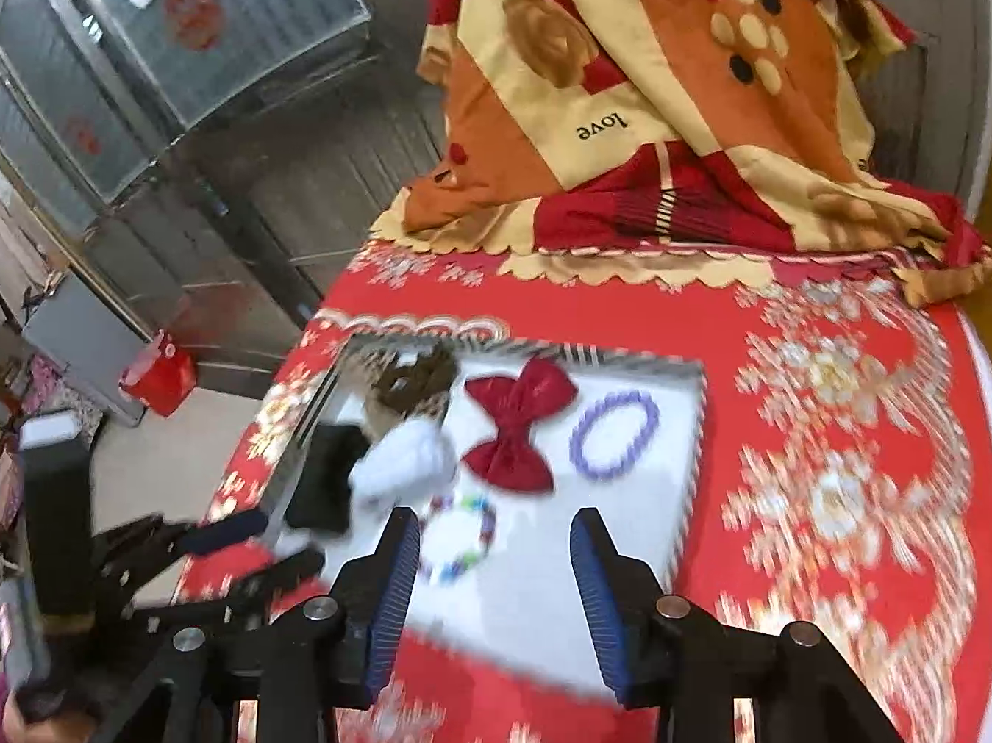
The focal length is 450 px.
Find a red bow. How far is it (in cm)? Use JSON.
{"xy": [509, 463], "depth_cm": 32.7}
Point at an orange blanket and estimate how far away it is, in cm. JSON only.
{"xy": [644, 65], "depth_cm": 35.7}
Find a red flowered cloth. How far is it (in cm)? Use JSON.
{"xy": [844, 506], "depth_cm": 23.5}
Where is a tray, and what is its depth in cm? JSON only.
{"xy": [513, 612], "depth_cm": 27.9}
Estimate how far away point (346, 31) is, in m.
0.528
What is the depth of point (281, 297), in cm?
126.7
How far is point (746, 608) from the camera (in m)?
0.231
